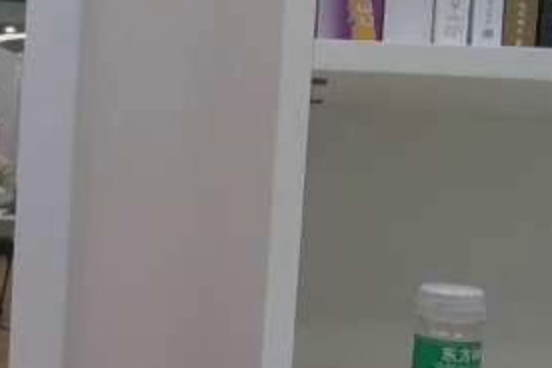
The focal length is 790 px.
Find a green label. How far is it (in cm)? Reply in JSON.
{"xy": [443, 361], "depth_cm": 46.9}
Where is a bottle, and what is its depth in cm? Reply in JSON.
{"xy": [451, 311], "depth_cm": 46.6}
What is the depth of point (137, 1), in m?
0.723
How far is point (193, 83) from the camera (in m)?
0.718
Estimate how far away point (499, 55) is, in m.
0.437
